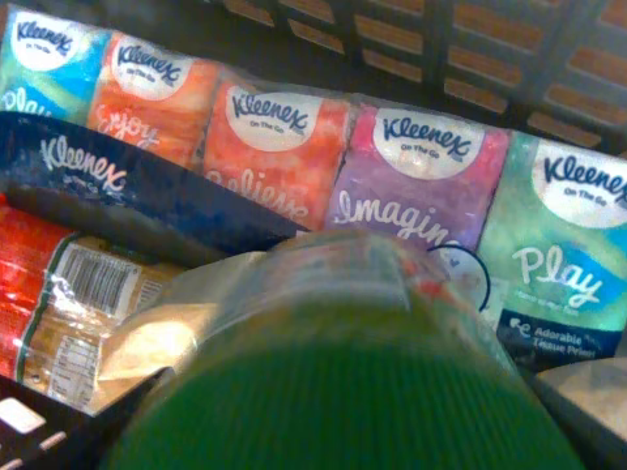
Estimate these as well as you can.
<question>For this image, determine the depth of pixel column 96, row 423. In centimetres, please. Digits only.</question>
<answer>7.1</answer>
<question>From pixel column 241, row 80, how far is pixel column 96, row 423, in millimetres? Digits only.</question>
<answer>128</answer>
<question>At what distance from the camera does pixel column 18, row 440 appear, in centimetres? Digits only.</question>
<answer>22.2</answer>
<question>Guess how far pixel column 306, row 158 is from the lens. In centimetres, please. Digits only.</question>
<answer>15.3</answer>
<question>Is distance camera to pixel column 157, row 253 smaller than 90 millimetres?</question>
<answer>No.</answer>
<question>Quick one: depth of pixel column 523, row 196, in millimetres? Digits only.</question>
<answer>137</answer>
